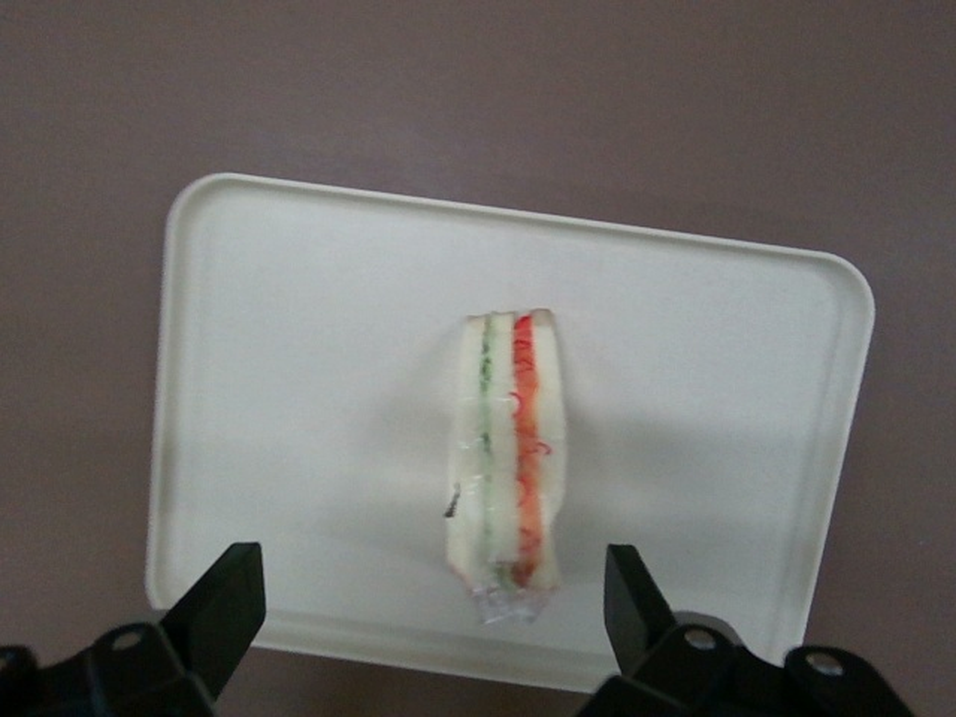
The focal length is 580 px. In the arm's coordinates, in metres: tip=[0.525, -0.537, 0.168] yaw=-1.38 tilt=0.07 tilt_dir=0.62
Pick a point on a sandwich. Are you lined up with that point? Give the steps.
Sandwich: at (508, 448)
Spot straight below the gripper: (461, 455)
Gap right in the image ≈ 0.021 m
Gap up in the image ≈ 0.005 m
Image right, in the arm's axes = (cos(yaw), sin(yaw)) = (cos(-1.38), sin(-1.38)) = (0.190, -0.982)
Image up, in the arm's axes = (-sin(yaw), cos(yaw)) = (0.982, 0.190)
Move = gap right × image right + gap up × image up = 0.021 × (0.190, -0.982) + 0.005 × (0.982, 0.190) = (0.009, -0.020) m
New position = tip + move = (0.525, -0.537) + (0.009, -0.020) = (0.534, -0.557) m
Distance to move = √(0.009² + (-0.020)²) = 0.022 m
Lined up (within 0.02 m)? 0.022 ≥ 0.02, so no
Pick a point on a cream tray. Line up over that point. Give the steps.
Cream tray: at (298, 342)
Spot straight below the gripper: (461, 455)
Gap right in the image ≈ -0.094 m
Gap up in the image ≈ 0.051 m
Image right, in the arm's axes = (cos(yaw), sin(yaw)) = (cos(-1.38), sin(-1.38)) = (0.190, -0.982)
Image up, in the arm's axes = (-sin(yaw), cos(yaw)) = (0.982, 0.190)
Move = gap right × image right + gap up × image up = -0.094 × (0.190, -0.982) + 0.051 × (0.982, 0.190) = (0.032, 0.102) m
New position = tip + move = (0.525, -0.537) + (0.032, 0.102) = (0.557, -0.435) m
Distance to move = √(0.032² + 0.102²) = 0.107 m
Lined up already (within 0.02 m)? 0.107 ≥ 0.02, so no
